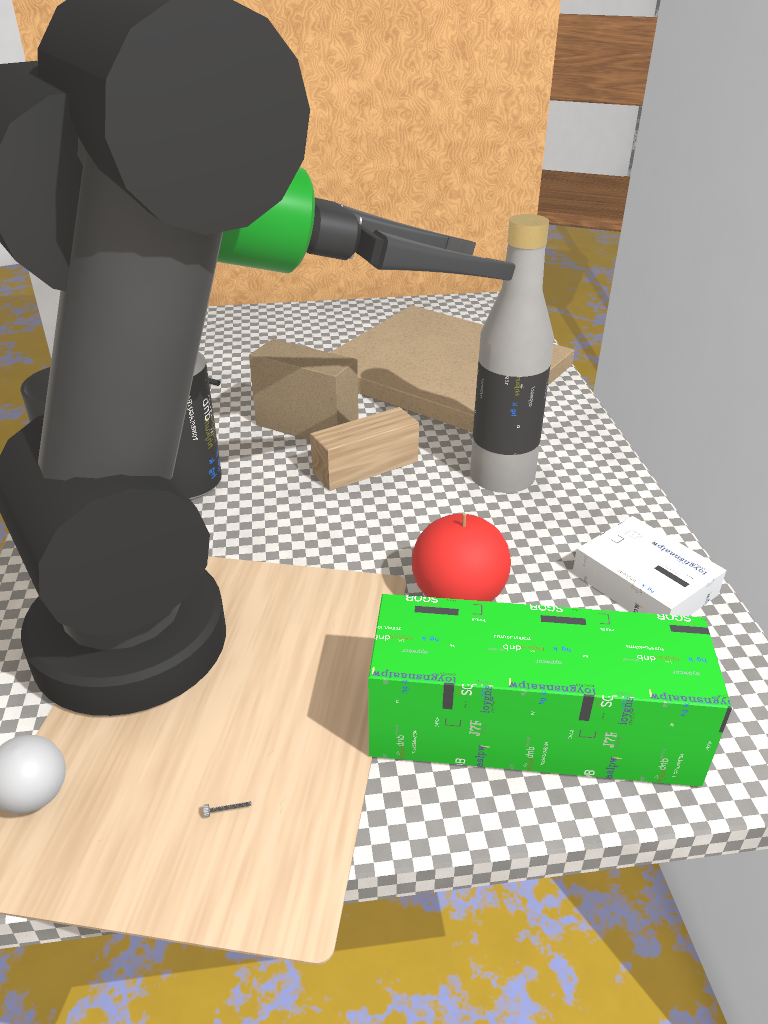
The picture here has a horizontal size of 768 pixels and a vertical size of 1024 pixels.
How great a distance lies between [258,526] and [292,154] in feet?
1.147

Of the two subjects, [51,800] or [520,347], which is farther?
[520,347]

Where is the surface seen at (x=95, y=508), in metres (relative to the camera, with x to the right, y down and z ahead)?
(-0.156, -0.002, 0.445)

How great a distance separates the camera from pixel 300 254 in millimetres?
499

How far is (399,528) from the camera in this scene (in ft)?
2.271

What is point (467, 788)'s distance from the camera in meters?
0.489

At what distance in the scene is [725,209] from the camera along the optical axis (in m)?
0.851

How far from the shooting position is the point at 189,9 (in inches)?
13.73

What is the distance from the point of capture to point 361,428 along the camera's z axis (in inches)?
29.08

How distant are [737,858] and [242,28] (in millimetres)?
951

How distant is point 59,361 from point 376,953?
0.903 meters

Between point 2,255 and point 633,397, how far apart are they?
2.708 metres

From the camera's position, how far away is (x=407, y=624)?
1.625ft

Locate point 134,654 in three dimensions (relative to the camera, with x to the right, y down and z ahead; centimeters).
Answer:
(-15.9, 9.1, 52.5)

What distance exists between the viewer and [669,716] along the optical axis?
0.454m

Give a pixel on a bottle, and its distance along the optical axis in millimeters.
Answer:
(514, 367), 662 millimeters

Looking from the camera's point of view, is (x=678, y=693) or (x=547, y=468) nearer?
(x=678, y=693)

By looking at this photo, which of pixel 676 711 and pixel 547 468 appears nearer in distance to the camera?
pixel 676 711
